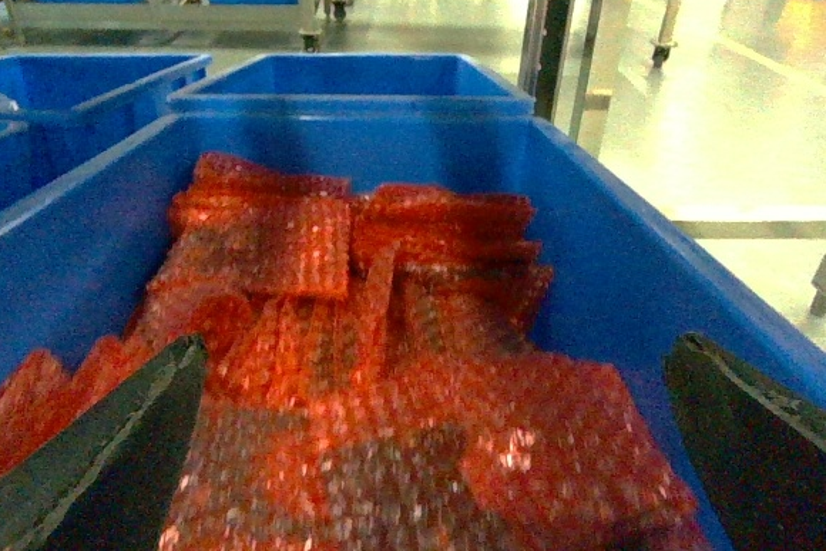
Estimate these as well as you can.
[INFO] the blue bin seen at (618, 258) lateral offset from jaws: Right 12.3 centimeters.
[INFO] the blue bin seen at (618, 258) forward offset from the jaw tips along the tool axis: 19.5 centimeters.
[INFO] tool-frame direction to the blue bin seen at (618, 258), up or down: Down.
